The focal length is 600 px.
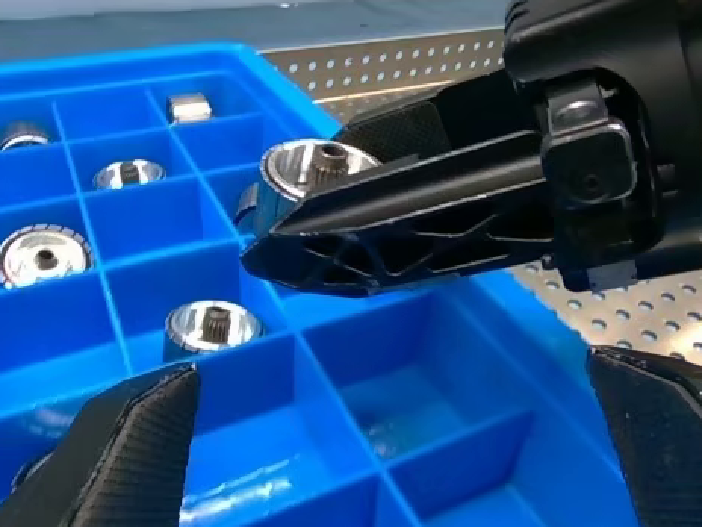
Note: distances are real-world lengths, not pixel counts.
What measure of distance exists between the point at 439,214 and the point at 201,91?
0.27m

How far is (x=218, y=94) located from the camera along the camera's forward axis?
1.149ft

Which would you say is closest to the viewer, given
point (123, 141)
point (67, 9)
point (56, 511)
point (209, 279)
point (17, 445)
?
point (56, 511)

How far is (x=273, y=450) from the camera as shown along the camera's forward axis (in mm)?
193

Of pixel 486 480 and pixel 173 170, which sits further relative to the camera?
pixel 173 170

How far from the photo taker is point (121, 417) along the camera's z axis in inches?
2.99

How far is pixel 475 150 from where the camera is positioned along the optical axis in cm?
11.6

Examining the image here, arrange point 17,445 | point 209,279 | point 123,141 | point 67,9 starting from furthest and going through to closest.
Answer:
1. point 67,9
2. point 123,141
3. point 209,279
4. point 17,445

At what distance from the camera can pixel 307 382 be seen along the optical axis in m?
0.19

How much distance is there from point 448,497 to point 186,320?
0.10 m

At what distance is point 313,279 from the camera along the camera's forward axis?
0.14m

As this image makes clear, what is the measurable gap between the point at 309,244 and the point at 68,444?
0.07m

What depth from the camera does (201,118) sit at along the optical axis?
32.9 cm

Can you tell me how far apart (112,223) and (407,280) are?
171 millimetres

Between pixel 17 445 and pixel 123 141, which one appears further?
pixel 123 141

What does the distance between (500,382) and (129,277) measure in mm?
134

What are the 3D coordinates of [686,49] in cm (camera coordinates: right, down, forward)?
(5.5, -3.5, 10.2)

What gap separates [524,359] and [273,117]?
7.44 inches

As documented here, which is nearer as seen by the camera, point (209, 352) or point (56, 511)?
point (56, 511)

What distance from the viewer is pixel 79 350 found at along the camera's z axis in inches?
8.67

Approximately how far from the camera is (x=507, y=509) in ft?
0.61

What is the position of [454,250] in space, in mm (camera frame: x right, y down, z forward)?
(20, -2, 120)

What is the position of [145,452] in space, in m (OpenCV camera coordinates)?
(-0.027, 0.025, 0.078)
